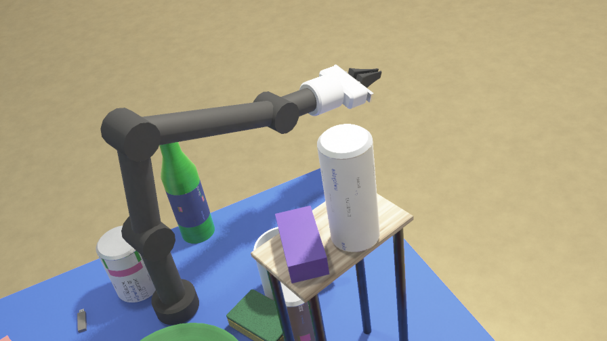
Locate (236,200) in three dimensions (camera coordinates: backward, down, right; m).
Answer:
(-2.357, 0.114, -0.255)

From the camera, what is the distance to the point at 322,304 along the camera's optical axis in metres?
0.96

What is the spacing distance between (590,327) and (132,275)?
134.5 cm

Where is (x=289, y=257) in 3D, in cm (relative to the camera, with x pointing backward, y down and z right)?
(-63.0, 8.8, -1.4)

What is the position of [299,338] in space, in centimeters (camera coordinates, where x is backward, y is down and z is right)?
(-84.0, 22.7, -0.6)

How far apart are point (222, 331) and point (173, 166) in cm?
27.1

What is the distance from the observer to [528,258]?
6.425ft

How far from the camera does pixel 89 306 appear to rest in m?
1.01

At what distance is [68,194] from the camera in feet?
8.28

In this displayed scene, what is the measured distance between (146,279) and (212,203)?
1.38m

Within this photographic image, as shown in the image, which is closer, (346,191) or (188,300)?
(346,191)

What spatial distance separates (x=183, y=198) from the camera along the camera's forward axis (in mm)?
1028

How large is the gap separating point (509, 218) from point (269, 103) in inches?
54.36

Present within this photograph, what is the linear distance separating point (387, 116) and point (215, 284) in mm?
1757

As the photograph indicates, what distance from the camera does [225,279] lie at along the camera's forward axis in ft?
3.35

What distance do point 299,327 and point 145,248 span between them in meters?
0.23

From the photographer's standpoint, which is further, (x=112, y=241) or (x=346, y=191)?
(x=112, y=241)

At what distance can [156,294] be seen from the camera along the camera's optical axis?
0.97 metres

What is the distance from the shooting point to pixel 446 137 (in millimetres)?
2481

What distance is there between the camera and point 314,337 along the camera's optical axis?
0.85m
